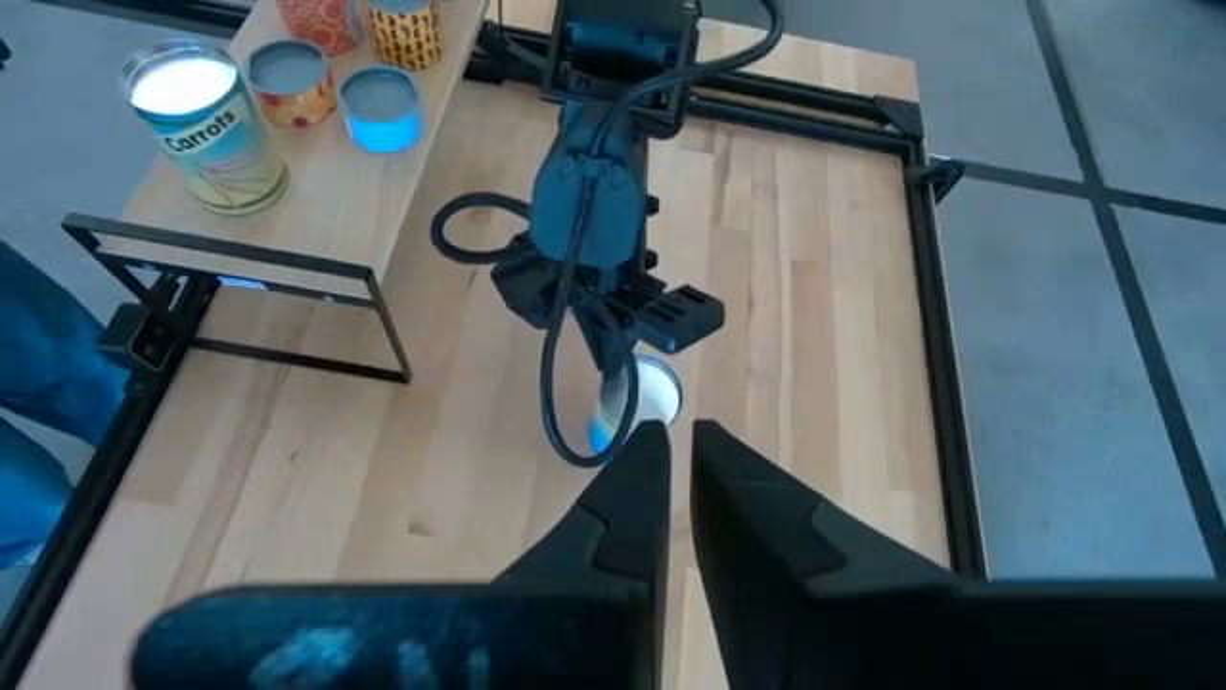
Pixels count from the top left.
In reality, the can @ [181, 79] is 6.6 cm wide.
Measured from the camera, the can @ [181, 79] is 39.1 cm away.
